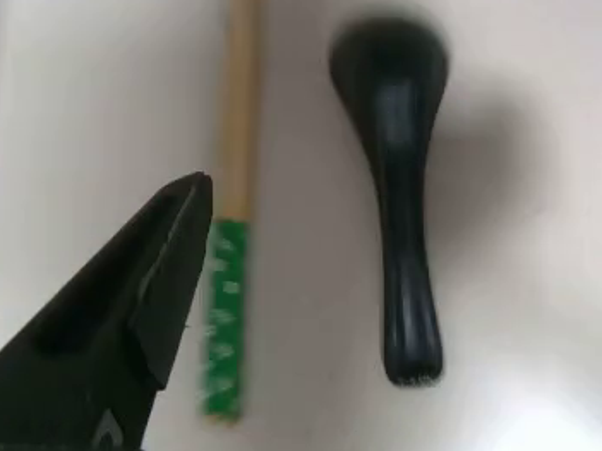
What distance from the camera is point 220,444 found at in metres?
0.220

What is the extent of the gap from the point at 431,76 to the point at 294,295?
0.324 ft

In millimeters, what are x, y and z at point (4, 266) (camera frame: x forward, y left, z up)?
(235, 112, -15)

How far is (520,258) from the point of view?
0.212 meters

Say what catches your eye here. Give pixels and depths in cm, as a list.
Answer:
- black spoon (402, 237): 20.2 cm
- chopsticks (246, 66): 22.6 cm

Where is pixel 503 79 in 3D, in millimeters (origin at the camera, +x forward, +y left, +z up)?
(214, -81, 59)

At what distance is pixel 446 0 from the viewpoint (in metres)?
0.217

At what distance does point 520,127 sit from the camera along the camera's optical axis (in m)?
0.213

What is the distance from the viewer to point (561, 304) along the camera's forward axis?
20.8 centimetres

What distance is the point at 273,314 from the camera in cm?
22.3

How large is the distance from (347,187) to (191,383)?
0.311ft

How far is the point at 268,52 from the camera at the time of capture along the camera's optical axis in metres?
0.230

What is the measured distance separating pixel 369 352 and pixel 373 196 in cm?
6.1

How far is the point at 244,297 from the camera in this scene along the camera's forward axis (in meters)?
0.222

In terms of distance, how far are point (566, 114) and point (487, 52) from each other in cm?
4.0
